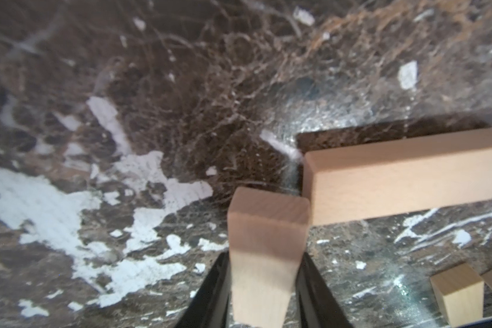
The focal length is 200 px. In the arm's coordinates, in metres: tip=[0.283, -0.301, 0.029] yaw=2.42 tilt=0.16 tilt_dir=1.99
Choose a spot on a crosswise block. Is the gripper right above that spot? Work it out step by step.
Crosswise block: pixel (457, 284)
Where the gripper would land: (265, 263)
Offset right in the image ~ 0.146 m
Offset up in the image ~ -0.065 m
Image right, in the arm's axes = (cos(yaw), sin(yaw)) = (cos(2.42), sin(2.42)) = (-0.751, 0.661)
Image up, in the arm's axes = (-sin(yaw), cos(yaw)) = (-0.661, -0.751)
Move = offset right * image right + offset up * image up = 0.146 * (-0.751, 0.661) + (-0.065) * (-0.661, -0.751) = (-0.067, 0.145) m
Target = tip + move = (0.283, -0.301) + (-0.067, 0.145) = (0.216, -0.156) m
Length of the move = sqrt((-0.067)**2 + 0.145**2) = 0.160 m
Lined up (within 0.02 m)? 0.160 >= 0.02, so no
